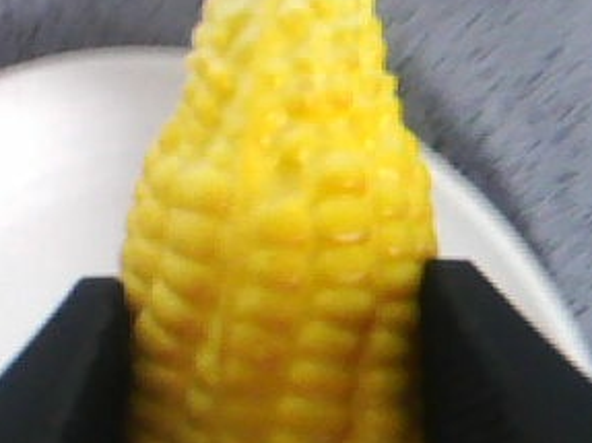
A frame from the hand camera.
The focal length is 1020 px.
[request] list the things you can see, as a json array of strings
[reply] ["corn cob", "white plate", "grey surface", "gripper fingers"]
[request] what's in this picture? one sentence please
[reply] a yellow corn cob sits between two dark gripper fingers, over a white plate on a grey surface.
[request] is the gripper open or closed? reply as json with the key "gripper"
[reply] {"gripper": "open"}
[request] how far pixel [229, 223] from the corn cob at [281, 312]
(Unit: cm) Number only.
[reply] 1.0
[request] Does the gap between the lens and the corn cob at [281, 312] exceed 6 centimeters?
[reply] Yes
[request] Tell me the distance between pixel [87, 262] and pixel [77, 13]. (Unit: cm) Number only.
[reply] 6.0
